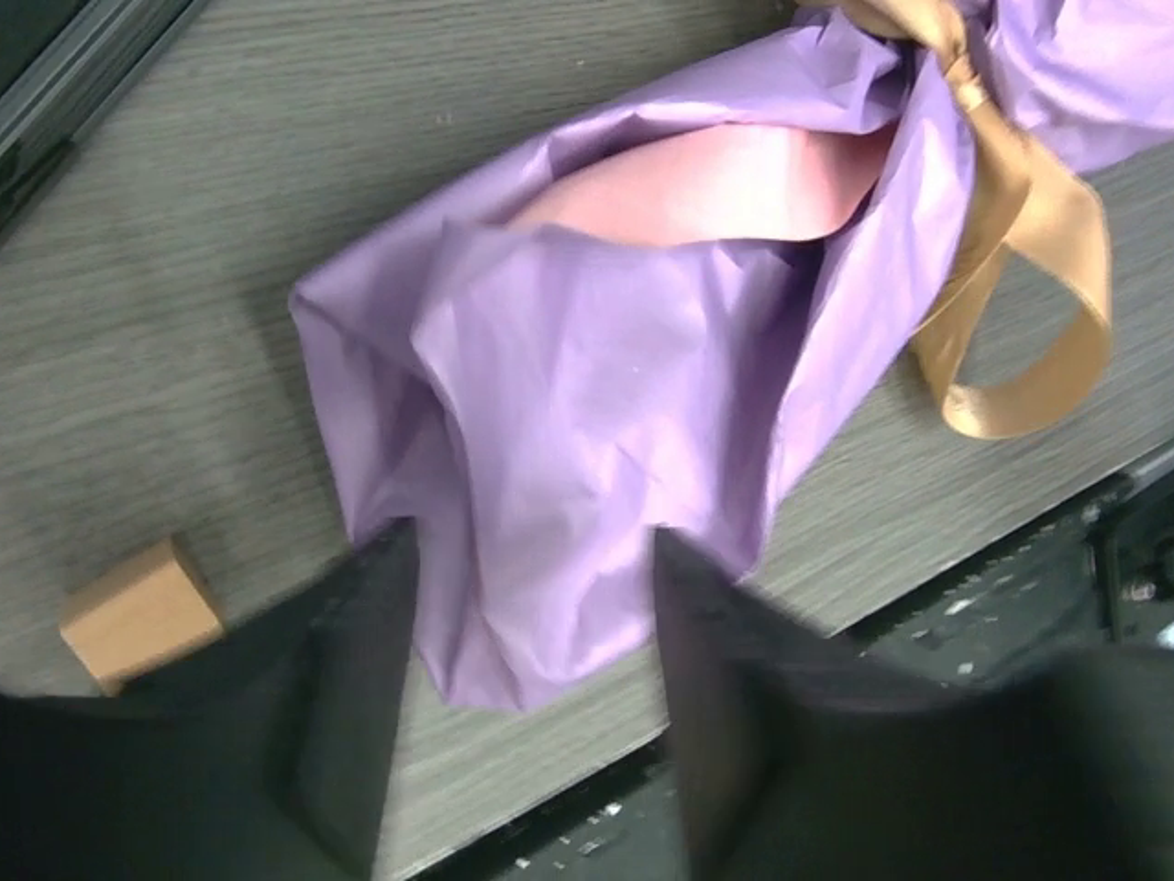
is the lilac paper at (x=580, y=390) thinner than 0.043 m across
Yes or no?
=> No.
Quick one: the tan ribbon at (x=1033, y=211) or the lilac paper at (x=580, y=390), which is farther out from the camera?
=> I think the tan ribbon.
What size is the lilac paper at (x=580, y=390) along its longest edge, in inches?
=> Around 7 in, longest side.
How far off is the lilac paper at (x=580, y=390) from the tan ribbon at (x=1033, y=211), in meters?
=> My estimate is 0.17 m.
